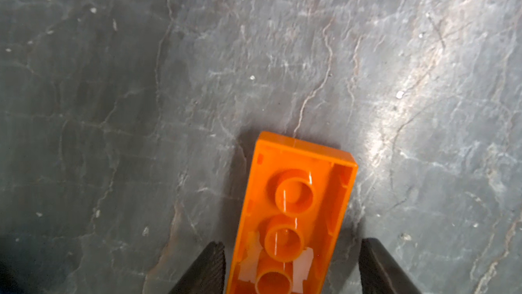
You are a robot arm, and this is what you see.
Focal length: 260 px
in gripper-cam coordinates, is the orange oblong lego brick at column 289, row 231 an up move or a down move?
Up
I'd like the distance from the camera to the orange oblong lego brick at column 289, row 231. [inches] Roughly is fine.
3 inches
